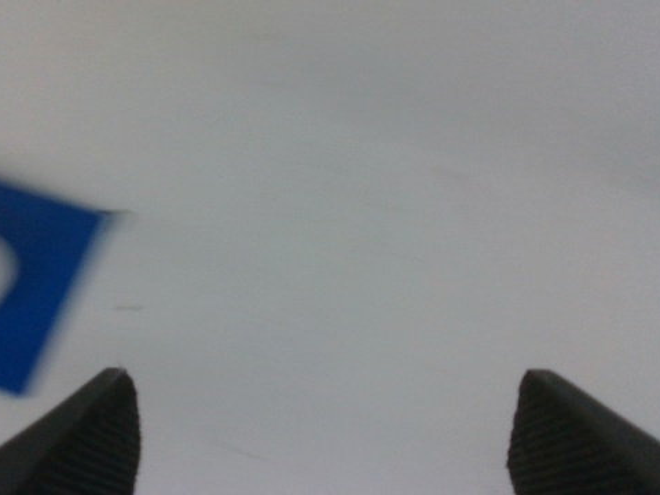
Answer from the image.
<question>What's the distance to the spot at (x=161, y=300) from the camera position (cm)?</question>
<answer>~33.8 cm</answer>
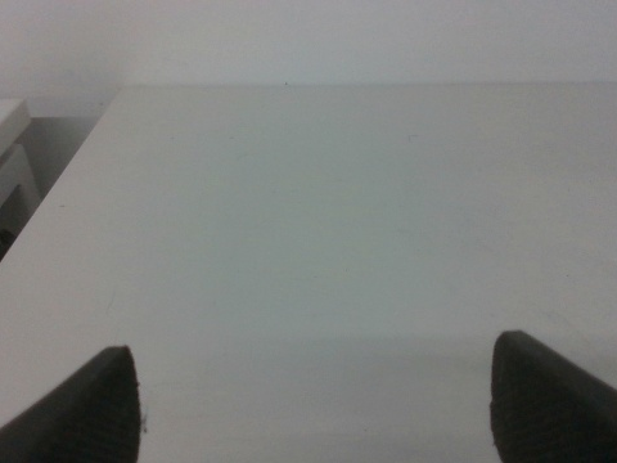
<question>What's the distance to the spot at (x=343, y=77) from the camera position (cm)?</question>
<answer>~61.3 cm</answer>
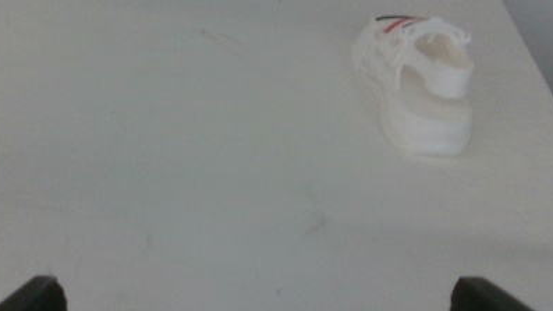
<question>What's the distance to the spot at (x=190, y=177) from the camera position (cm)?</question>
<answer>~32.6 cm</answer>
